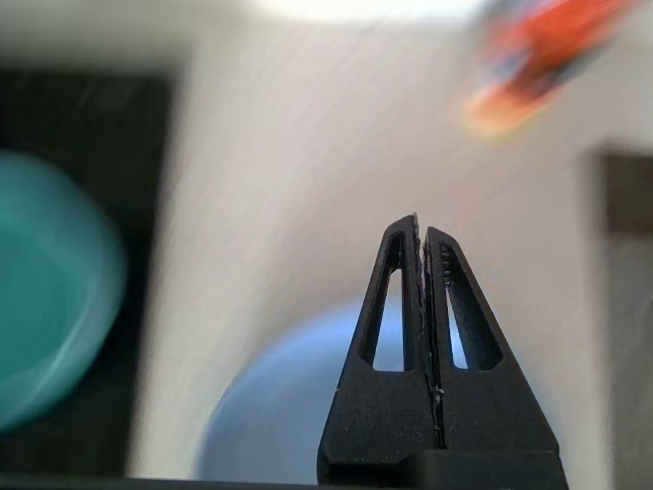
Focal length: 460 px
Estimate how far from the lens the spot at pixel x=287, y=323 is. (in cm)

29.6 cm

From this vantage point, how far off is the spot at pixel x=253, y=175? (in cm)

32.6 cm

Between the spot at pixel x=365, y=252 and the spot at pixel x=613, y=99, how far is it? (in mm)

244 mm

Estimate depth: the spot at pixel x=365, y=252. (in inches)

12.2 in

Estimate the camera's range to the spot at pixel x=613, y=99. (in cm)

35.1 cm

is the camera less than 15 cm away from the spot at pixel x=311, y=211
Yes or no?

No

